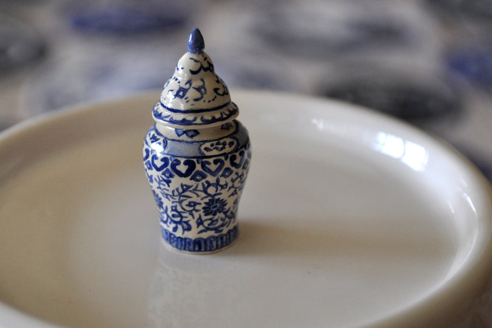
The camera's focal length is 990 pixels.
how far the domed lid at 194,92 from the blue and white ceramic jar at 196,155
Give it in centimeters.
The direct distance between the domed lid at 194,92 and the blue and white ceramic jar at 196,155 works out to 1.0 cm.
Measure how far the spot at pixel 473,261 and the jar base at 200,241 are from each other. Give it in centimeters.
From the spot at pixel 473,261 to the jar base at 200,241 it is 4.3 cm.
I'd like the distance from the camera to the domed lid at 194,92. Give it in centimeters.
The camera's distance to the domed lid at 194,92 comes out to 15.5 cm.
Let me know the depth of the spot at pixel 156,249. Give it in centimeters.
Looking through the camera, the spot at pixel 156,249 is about 16.6 cm away.
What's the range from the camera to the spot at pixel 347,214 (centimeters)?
The spot at pixel 347,214 sits 17.6 cm from the camera.
